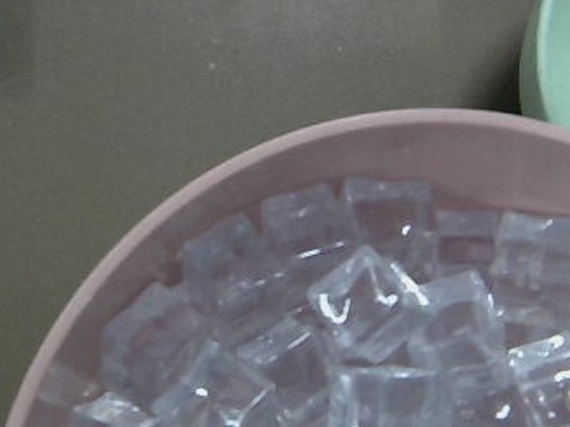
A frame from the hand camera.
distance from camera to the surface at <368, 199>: 21.1 cm
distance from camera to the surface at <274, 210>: 20.5 cm
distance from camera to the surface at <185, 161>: 27.9 cm
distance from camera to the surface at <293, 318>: 21.6 cm
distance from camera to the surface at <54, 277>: 26.9 cm
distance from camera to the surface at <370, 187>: 20.9 cm
